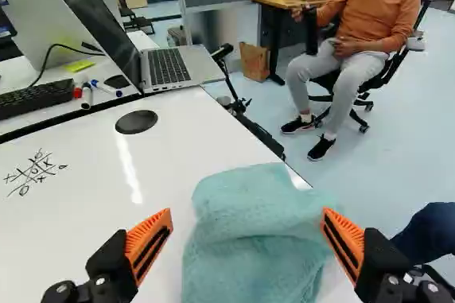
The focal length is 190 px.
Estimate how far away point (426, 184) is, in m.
1.254
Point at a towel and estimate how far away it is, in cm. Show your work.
Location: (250, 267)
Opposite edges: (184, 246), (322, 268)
Apparent size = √((322 - 184)² + (268 - 246)²) = 140 px
True size ≈ 14.5 cm
Depth = focal length · true size / apparent size = 190 · 14.5 / 140 = 19.7 cm
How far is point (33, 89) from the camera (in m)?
0.470
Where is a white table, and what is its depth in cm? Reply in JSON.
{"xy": [55, 243], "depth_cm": 24.1}
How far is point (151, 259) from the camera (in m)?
0.146
